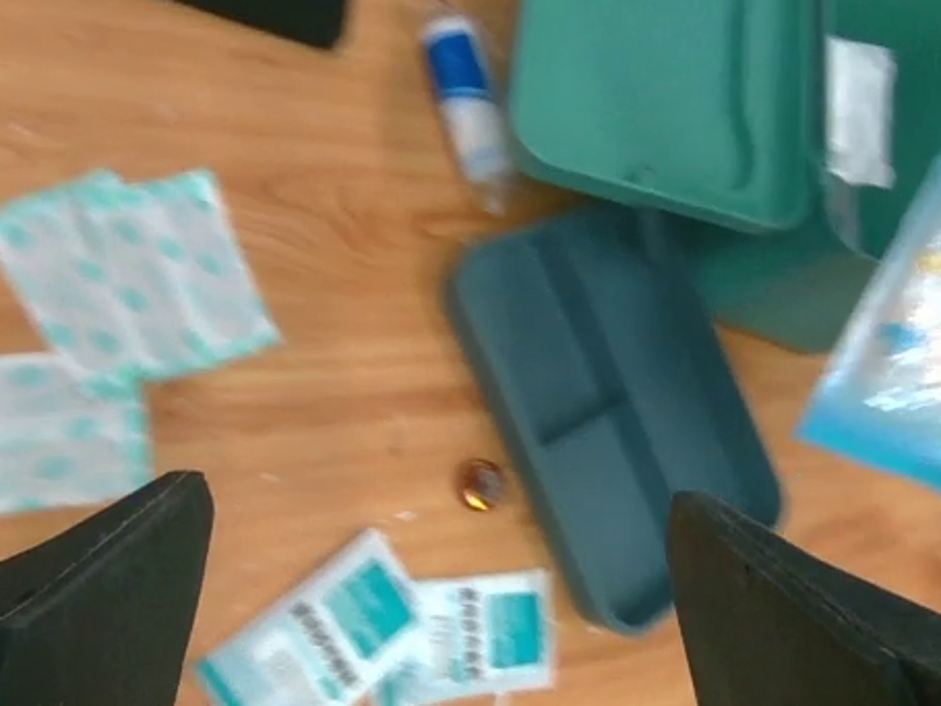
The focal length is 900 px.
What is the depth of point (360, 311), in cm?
44.2
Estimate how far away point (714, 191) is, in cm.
44.7
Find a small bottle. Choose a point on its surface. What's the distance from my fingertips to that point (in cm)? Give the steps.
Where the fingertips would meet: pixel (433, 499), depth ≈ 14.9 cm
Small bottle: pixel (474, 119), depth ≈ 47.2 cm
Ahead = object depth - fingertip depth = 47.2 - 14.9 = 32.3 cm
Right of the fingertips ≈ 2.0 cm
Down from the fingertips ≈ -16.1 cm
Distance = √(ahead² + right² + down²) = √(32.3² + 2.0² + (-16.1)²) = 36.1 cm
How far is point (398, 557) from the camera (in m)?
0.426
